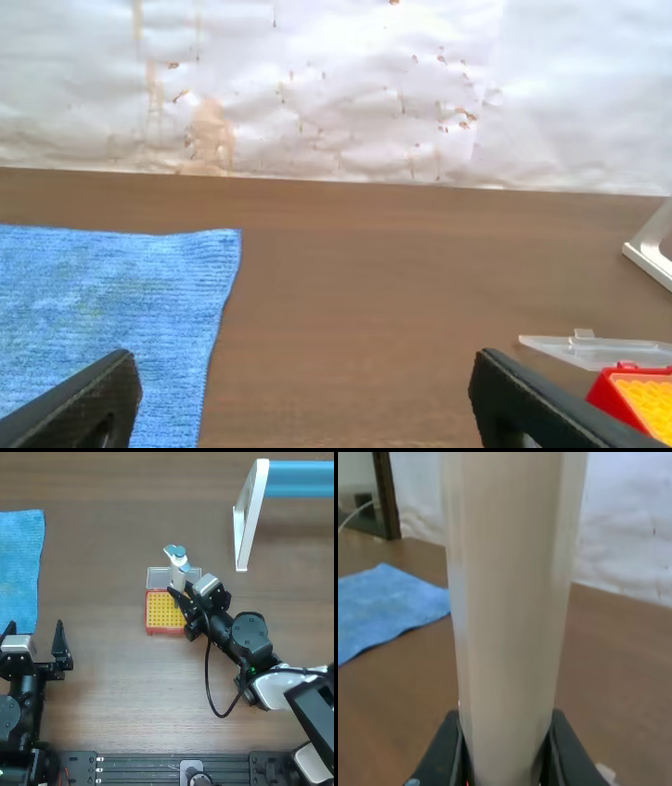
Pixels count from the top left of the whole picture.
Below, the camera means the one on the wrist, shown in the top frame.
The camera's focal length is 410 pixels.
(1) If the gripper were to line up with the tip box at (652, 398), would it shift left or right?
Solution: right
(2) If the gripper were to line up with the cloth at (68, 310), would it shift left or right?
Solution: left
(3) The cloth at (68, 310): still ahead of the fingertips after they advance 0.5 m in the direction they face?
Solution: nope
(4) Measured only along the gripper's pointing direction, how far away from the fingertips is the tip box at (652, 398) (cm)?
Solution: about 10.5 cm
